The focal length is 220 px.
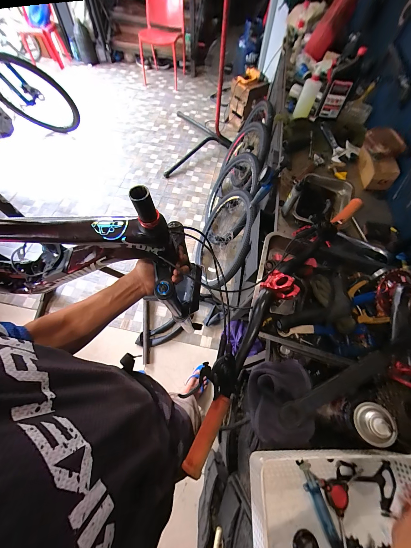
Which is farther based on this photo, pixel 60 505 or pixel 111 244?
pixel 111 244

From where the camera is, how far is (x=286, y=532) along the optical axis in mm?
389

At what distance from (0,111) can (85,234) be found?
2066 millimetres

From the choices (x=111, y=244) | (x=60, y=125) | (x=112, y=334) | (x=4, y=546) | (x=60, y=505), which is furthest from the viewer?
(x=60, y=125)

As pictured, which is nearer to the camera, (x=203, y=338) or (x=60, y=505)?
(x=60, y=505)

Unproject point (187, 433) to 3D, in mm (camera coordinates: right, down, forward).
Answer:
(-41, 366, 499)

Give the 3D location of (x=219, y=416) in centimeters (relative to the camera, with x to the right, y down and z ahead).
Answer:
(2.5, 26.4, 40.3)

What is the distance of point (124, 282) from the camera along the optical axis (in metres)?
0.453

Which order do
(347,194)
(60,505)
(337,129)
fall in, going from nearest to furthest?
(60,505)
(347,194)
(337,129)

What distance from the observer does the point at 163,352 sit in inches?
53.13

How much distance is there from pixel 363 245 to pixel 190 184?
1.791 meters

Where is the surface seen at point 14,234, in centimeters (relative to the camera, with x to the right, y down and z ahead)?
(-35.7, -7.4, 40.7)

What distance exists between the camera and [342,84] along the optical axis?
94.6 cm

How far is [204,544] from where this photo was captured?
0.738m

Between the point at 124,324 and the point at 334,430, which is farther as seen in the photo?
the point at 124,324

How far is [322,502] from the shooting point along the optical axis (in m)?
0.402

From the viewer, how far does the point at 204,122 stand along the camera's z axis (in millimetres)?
2405

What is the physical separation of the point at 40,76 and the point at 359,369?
8.586 ft

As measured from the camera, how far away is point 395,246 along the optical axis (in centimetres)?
67.0

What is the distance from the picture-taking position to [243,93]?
2.126 m

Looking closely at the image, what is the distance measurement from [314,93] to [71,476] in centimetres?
141.6

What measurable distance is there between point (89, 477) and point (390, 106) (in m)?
1.385

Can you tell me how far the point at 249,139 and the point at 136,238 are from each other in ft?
5.731
